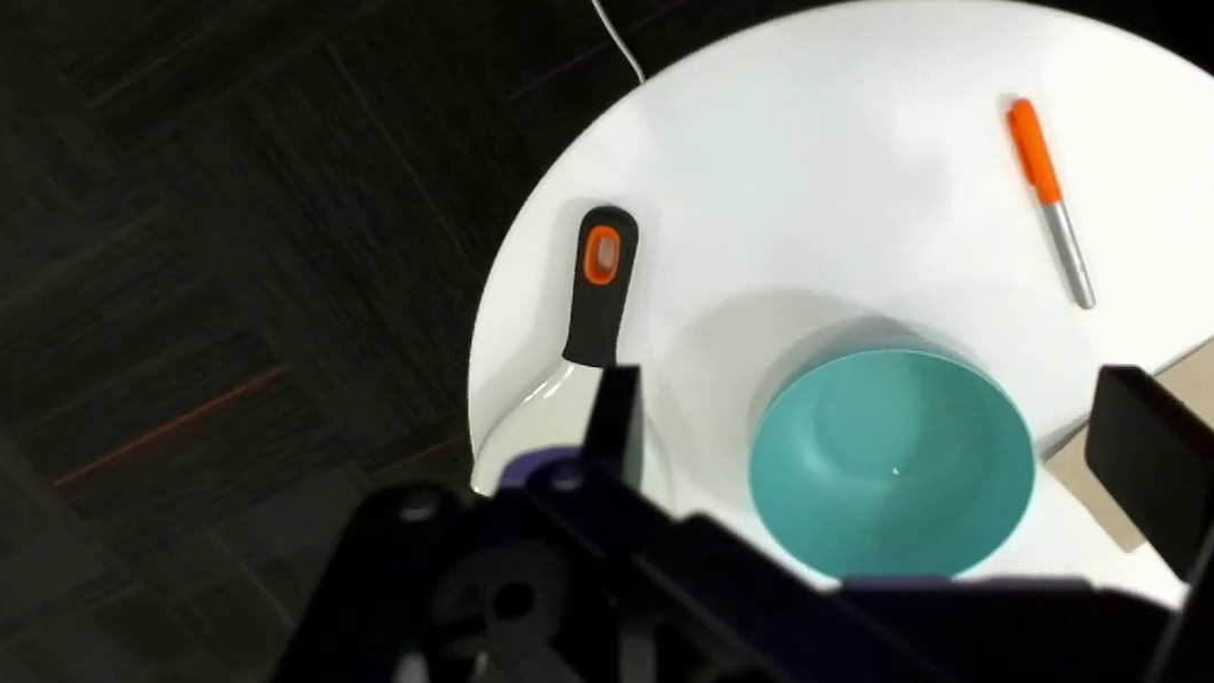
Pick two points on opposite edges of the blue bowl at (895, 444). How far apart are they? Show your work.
True size ≈ 18.3 cm
Edges: (750, 464), (1034, 461)
Size in pixels = √((1034 - 750)² + (464 - 461)²) = 284 px
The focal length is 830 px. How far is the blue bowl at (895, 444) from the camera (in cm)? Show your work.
Depth = focal length × true size / size in pixels = 830 × 18.3 / 284 = 53.5 cm
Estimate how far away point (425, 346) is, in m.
1.399
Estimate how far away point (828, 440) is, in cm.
59.1
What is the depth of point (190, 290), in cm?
141.3
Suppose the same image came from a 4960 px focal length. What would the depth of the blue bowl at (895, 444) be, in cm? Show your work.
Depth = focal length × true size / size in pixels = 4960 × 18.3 / 284 = 319.6 cm
